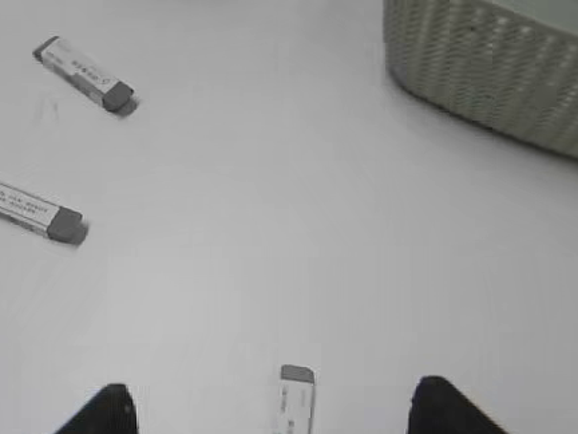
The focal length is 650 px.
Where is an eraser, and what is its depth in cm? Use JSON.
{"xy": [59, 224], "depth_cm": 31.3}
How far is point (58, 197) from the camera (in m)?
0.33
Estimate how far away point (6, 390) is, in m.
0.29
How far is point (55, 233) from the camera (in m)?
0.31
